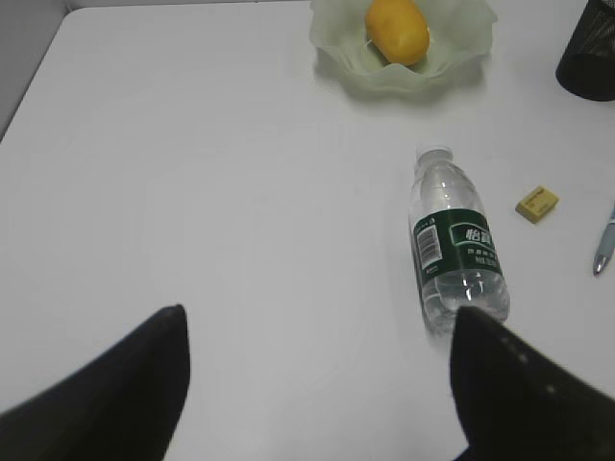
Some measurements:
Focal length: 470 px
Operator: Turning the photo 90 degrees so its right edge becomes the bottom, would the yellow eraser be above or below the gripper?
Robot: below
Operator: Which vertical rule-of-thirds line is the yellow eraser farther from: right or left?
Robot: left
